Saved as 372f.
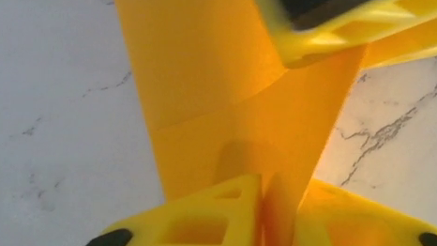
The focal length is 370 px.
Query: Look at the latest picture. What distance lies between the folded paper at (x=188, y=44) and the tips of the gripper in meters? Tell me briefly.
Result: Looks like 0.052 m.
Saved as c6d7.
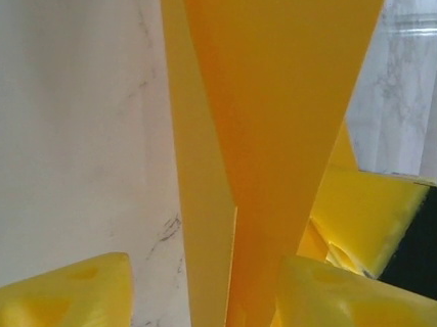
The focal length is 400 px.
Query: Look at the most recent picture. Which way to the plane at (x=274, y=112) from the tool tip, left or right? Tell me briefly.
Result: Right, I think.
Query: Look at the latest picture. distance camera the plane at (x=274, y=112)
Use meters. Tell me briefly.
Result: Close to 0.094 m.
